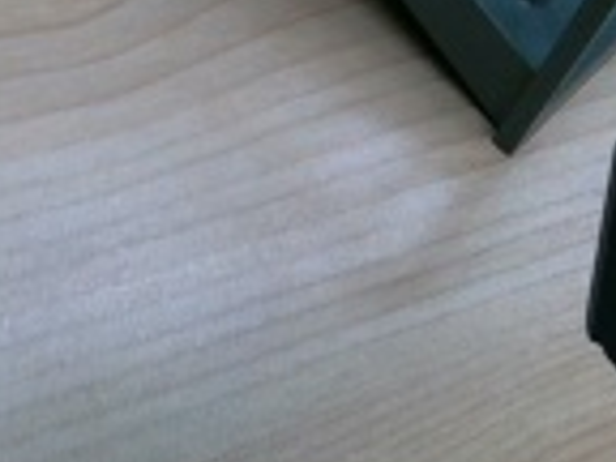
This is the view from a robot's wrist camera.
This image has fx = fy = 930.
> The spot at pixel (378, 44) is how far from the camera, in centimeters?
About 19.0 centimeters.
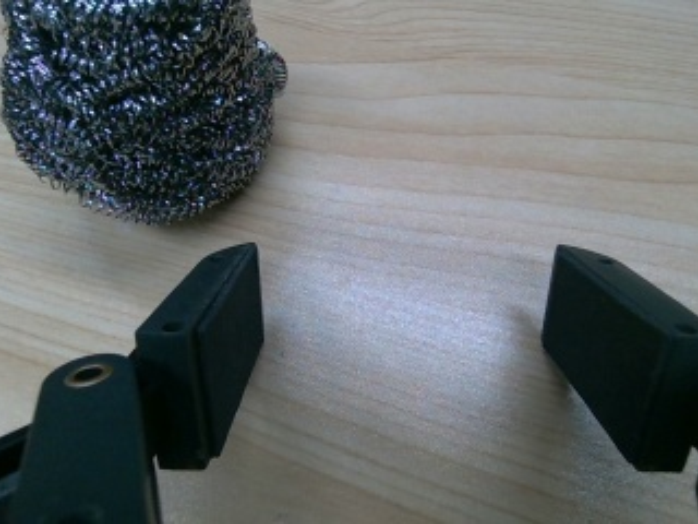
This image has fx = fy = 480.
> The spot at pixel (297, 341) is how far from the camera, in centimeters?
About 10.8 centimeters.
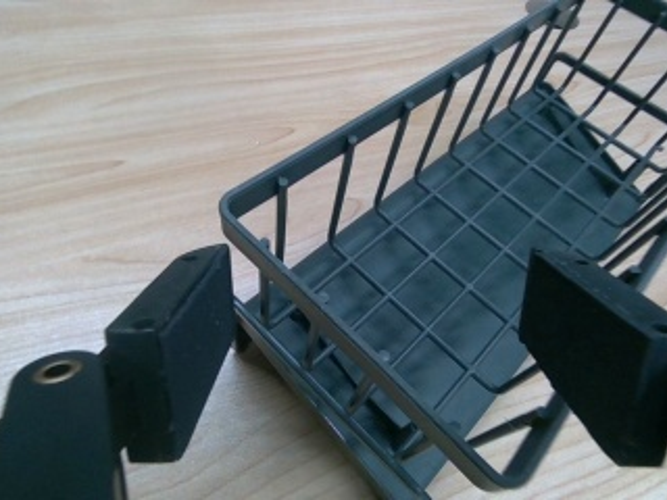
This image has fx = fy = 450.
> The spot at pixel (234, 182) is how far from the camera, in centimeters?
About 24.8 centimeters.
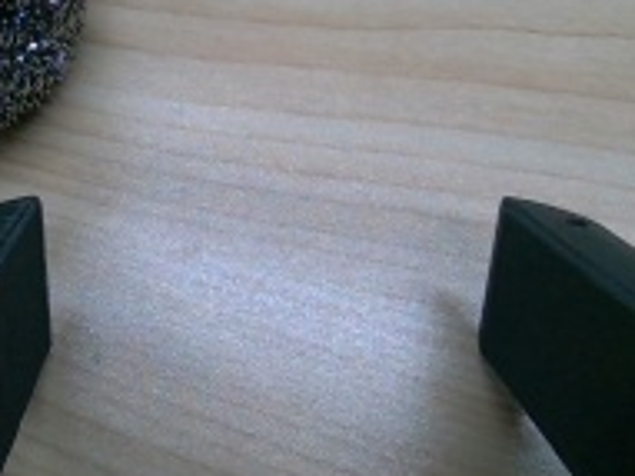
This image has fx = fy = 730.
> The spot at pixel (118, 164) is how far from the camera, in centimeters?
About 11.8 centimeters.
